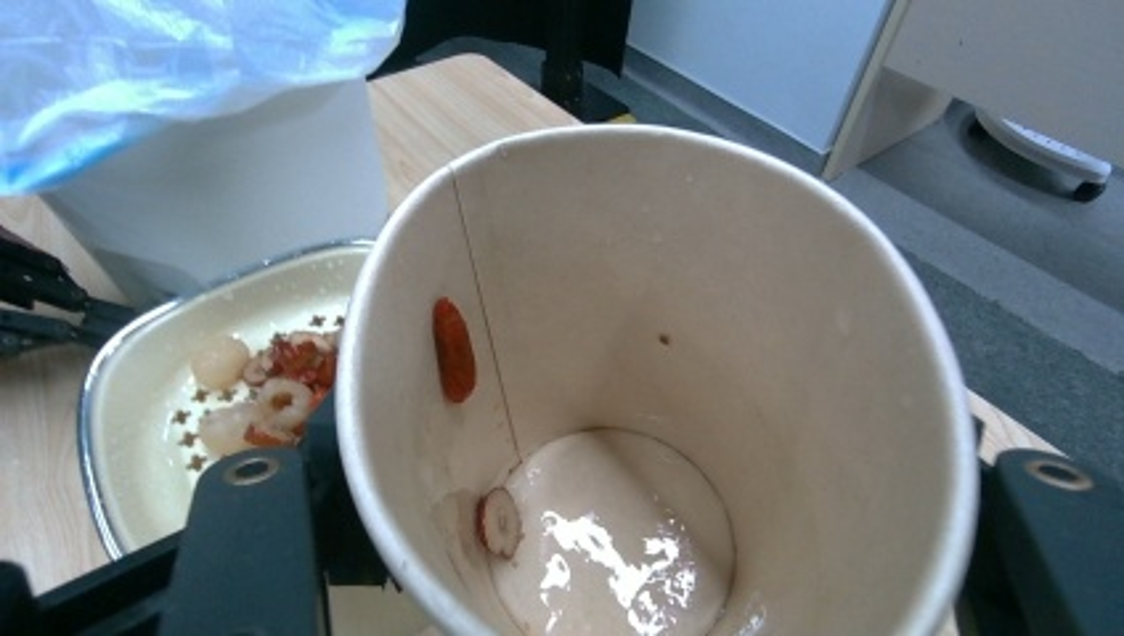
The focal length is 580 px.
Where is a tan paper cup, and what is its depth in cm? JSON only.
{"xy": [793, 430], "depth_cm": 10.5}
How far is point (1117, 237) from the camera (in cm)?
142.6
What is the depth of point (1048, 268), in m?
1.34
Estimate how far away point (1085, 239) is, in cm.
141.3
